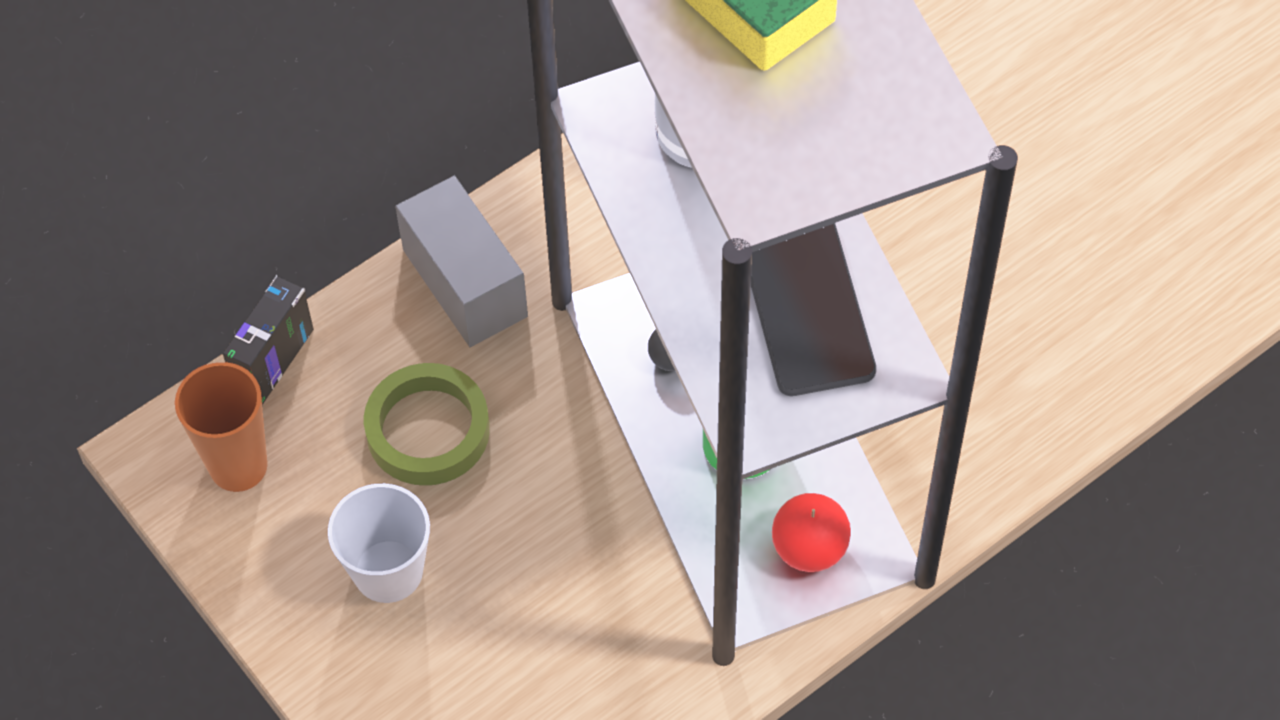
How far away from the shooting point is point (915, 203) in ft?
7.559

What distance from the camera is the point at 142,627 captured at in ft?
9.151

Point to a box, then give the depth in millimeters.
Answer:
(272,334), 2168 millimeters

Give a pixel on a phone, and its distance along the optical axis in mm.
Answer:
(811, 314), 1887 mm

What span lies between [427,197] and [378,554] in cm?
30.8

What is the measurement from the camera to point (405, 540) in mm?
2136

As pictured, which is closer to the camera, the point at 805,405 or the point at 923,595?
the point at 805,405

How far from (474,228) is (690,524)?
1.013 feet

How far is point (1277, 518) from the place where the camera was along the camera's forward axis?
283.4 centimetres

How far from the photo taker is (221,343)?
296.0cm

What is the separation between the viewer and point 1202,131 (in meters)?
2.337

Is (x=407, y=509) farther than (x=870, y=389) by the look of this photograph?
Yes

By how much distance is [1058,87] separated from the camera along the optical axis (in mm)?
2363

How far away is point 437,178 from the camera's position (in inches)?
120.71

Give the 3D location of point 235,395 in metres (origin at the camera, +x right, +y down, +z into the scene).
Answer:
(-0.325, 0.029, 2.135)

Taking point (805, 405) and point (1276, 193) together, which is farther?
point (1276, 193)

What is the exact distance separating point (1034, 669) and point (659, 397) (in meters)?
0.734

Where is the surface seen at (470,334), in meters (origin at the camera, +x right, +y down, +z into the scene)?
(-0.142, -0.021, 2.220)

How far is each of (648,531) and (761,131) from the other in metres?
0.604
